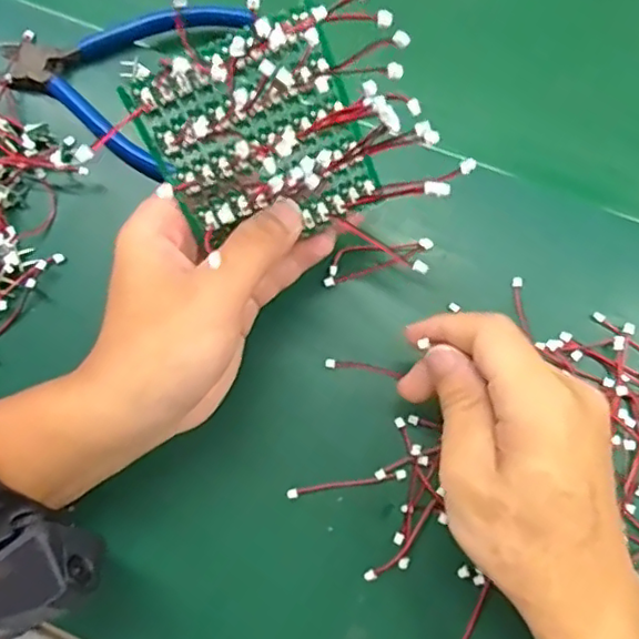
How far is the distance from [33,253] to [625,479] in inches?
12.58

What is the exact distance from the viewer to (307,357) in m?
0.330

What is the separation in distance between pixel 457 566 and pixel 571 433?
11.3 cm

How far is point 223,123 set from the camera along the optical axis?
0.262 m

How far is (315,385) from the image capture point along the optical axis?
1.080ft

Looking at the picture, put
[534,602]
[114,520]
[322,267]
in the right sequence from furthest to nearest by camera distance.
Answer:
[322,267] → [114,520] → [534,602]

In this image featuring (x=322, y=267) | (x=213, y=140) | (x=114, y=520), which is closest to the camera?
(x=213, y=140)

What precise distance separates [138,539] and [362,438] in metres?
0.116

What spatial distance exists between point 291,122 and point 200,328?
0.304ft

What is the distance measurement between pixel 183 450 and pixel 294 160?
14.8 centimetres

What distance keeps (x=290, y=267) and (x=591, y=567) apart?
0.566 feet

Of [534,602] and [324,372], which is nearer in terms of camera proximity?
[534,602]

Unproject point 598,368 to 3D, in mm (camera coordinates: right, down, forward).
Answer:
(136, 24, 319)

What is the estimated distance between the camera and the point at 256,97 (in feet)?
0.852

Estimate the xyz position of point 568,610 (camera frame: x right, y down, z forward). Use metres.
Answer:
(0.087, 0.101, 0.228)

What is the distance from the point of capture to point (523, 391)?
0.236 m

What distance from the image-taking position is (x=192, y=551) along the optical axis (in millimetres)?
311

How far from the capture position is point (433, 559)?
0.312 meters

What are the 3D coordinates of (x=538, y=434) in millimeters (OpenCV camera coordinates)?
(77, 40, 230)

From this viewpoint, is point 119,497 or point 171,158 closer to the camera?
point 171,158

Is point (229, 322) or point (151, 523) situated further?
point (151, 523)

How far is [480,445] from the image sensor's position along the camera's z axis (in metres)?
0.249

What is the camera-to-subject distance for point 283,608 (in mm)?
311
